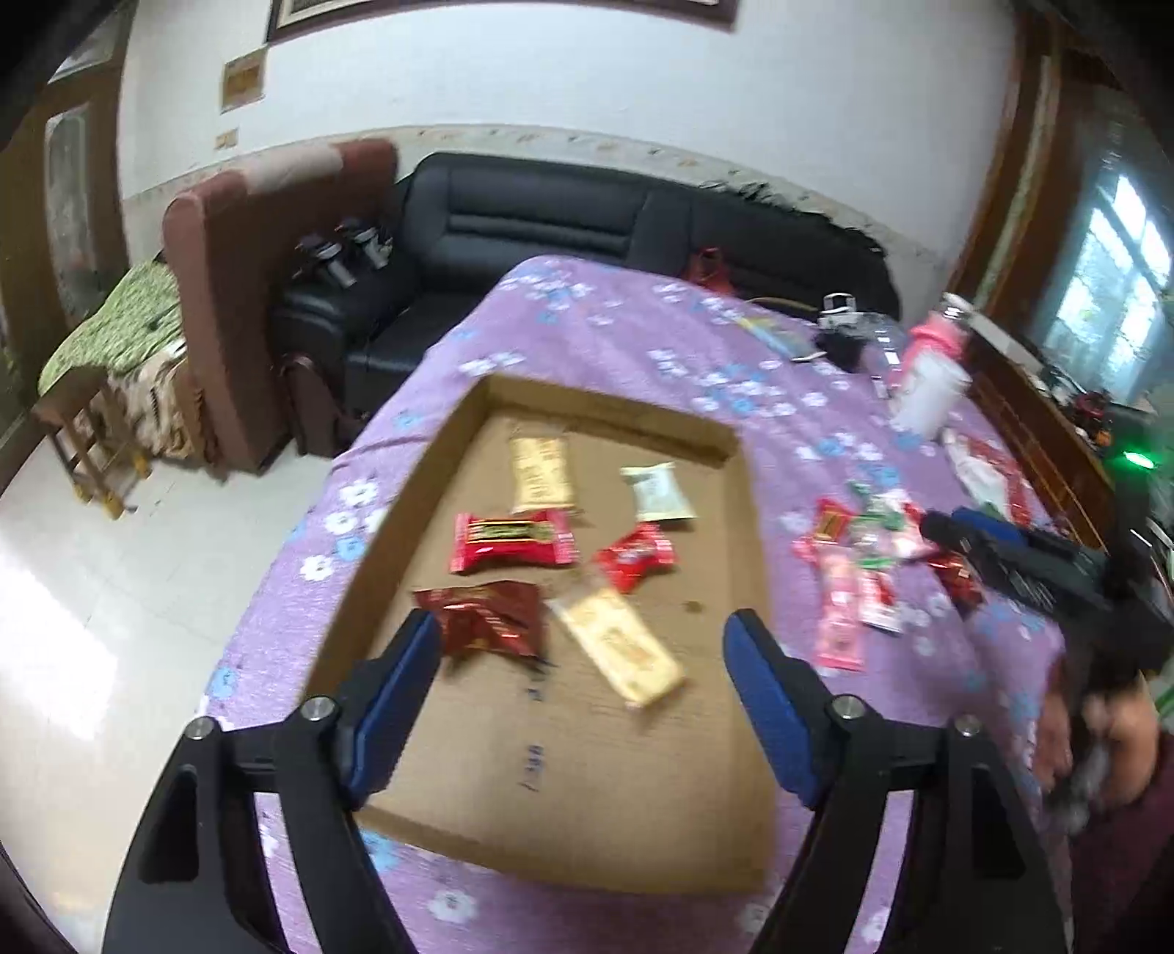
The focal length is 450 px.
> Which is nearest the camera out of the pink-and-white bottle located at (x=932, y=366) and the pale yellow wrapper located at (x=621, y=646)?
The pale yellow wrapper.
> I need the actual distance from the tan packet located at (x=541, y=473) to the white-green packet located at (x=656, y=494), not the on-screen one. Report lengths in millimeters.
76 mm.
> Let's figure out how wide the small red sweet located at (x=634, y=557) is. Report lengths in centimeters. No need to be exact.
3 cm.
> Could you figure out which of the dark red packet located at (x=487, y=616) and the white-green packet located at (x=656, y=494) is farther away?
The white-green packet.
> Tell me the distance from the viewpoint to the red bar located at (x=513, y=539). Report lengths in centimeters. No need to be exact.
24 cm.
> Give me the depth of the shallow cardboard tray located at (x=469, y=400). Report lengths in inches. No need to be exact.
12 in.
